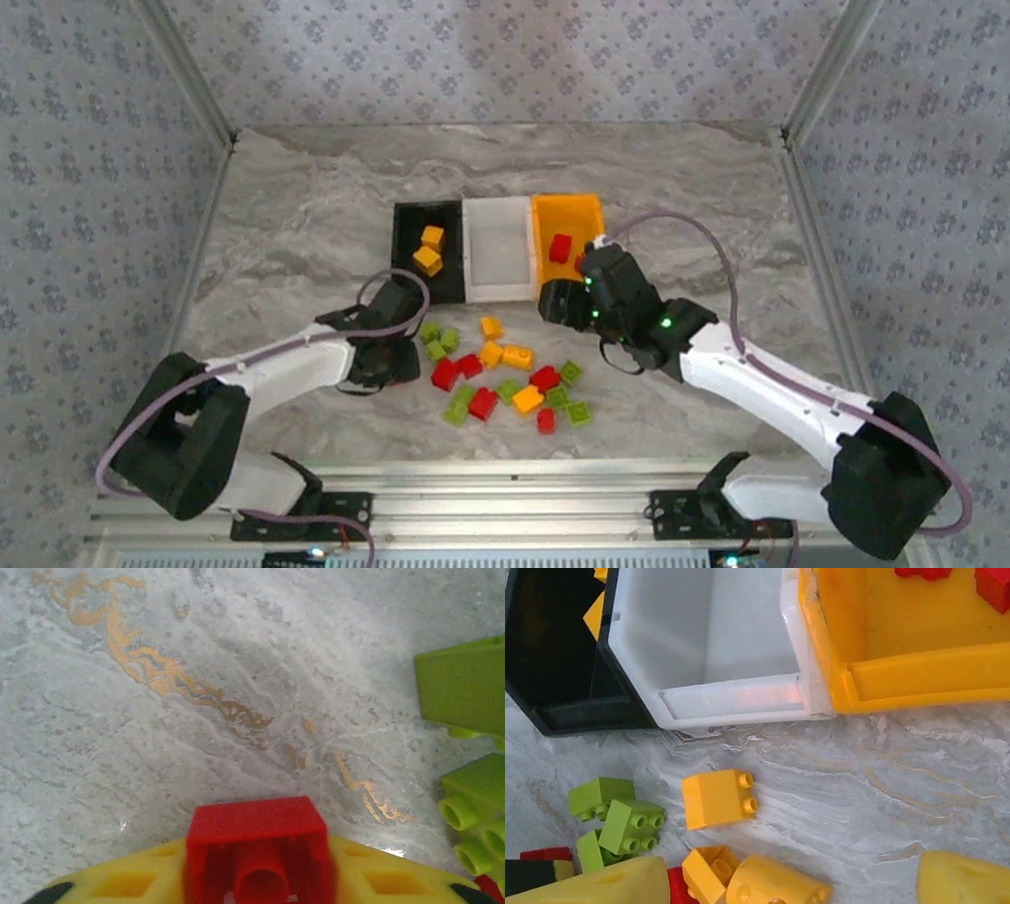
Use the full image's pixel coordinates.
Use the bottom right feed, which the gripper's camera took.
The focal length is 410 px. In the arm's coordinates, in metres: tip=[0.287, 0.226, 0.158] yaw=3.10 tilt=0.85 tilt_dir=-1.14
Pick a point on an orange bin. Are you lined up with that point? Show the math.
Orange bin: pixel (956, 671)
Where the gripper would land, going straight down: (917, 854)
Gap right in the image ≈ 0.034 m
Gap up in the image ≈ 0.079 m
Image right, in the arm's axes = (cos(yaw), sin(yaw)) = (cos(3.10), sin(3.10)) = (-0.999, 0.042)
Image up, in the arm's axes = (-sin(yaw), cos(yaw)) = (-0.042, -0.999)
Move = gap right × image right + gap up × image up = 0.034 × (-0.999, 0.042) + 0.079 × (-0.042, -0.999) = (-0.037, -0.077) m
Target = tip + move = (0.287, 0.226) + (-0.037, -0.077) = (0.250, 0.149) m
Length of the move = √((-0.037)² + (-0.077)²) = 0.085 m
Lined up (within 0.02 m)? 0.085 ≥ 0.02, so no
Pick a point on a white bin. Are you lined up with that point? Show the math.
White bin: pixel (734, 692)
Where the gripper would land, going straight down: (917, 854)
Gap right in the image ≈ -0.083 m
Gap up in the image ≈ 0.090 m
Image right, in the arm's axes = (cos(yaw), sin(yaw)) = (cos(3.10), sin(3.10)) = (-0.999, 0.042)
Image up, in the arm's axes = (-sin(yaw), cos(yaw)) = (-0.042, -0.999)
Move = gap right × image right + gap up × image up = -0.083 × (-0.999, 0.042) + 0.090 × (-0.042, -0.999) = (0.079, -0.093) m
Target = tip + move = (0.287, 0.226) + (0.079, -0.093) = (0.366, 0.133) m
Length of the move = √(0.079² + (-0.093)²) = 0.122 m
Lined up (within 0.02 m)? 0.122 ≥ 0.02, so no
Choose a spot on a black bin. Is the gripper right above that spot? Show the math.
Black bin: pixel (556, 713)
Where the gripper would land, going straight down: (917, 854)
Gap right in the image ≈ -0.240 m
Gap up in the image ≈ 0.102 m
Image right, in the arm's axes = (cos(yaw), sin(yaw)) = (cos(3.10), sin(3.10)) = (-0.999, 0.042)
Image up, in the arm's axes = (-sin(yaw), cos(yaw)) = (-0.042, -0.999)
Move = gap right × image right + gap up × image up = -0.240 × (-0.999, 0.042) + 0.102 × (-0.042, -0.999) = (0.235, -0.112) m
Target = tip + move = (0.287, 0.226) + (0.235, -0.112) = (0.522, 0.114) m
Length of the move = √(0.235² + (-0.112)²) = 0.260 m
Lined up (within 0.02 m)? 0.260 ≥ 0.02, so no
